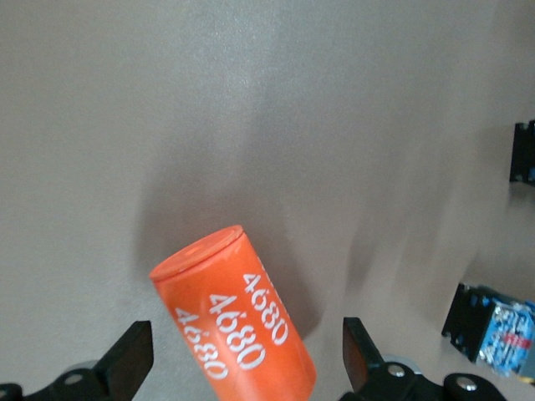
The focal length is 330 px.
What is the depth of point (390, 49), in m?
0.164
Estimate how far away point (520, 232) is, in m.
0.180
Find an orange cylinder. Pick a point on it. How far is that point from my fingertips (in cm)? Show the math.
Where the fingertips would meet: at (249, 326), depth ≈ 16.4 cm
Orange cylinder: at (218, 294), depth ≈ 12.6 cm
Forward = object depth - fingertip depth = 12.6 - 16.4 = -3.8 cm
Right of the fingertips ≈ -1.0 cm
Down from the fingertips ≈ -2.7 cm
Straight-line distance = √(forward² + right² + down²) = √((-3.8)² + (-1.0)² + (-2.7)²) = 4.8 cm
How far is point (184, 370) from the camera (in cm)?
17.5
